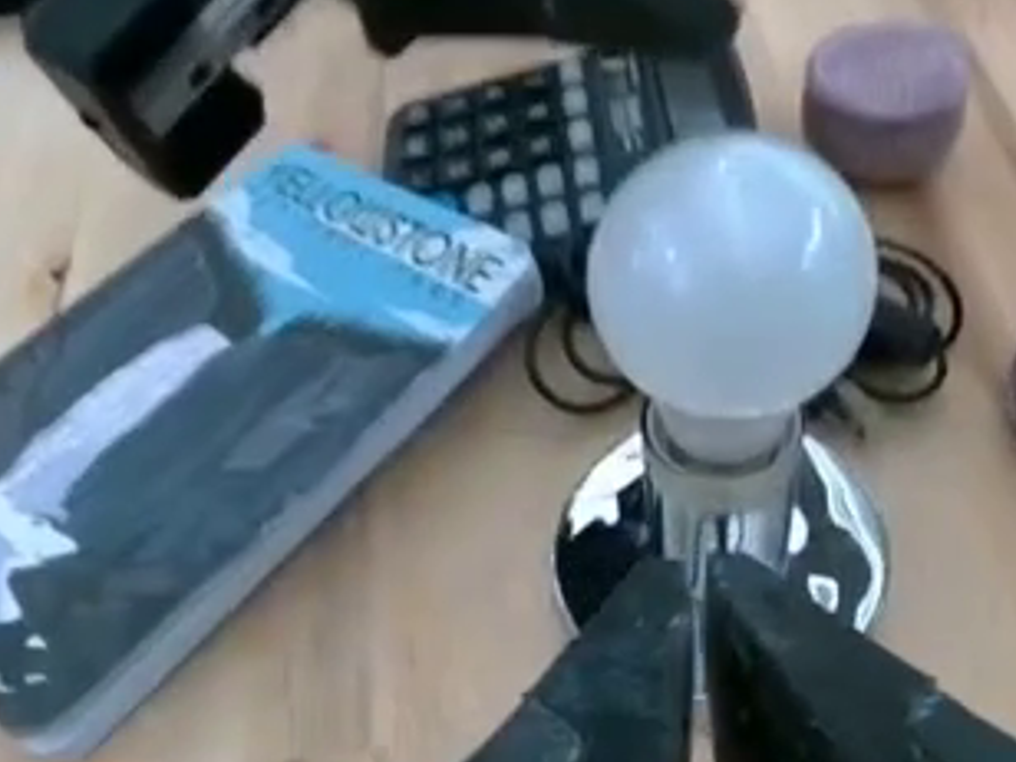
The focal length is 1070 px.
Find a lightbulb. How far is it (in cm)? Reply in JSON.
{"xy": [737, 255], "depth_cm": 20.1}
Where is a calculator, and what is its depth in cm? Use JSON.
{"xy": [516, 146], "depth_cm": 41.9}
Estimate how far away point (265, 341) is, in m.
0.371
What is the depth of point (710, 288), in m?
0.202
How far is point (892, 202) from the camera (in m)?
0.416
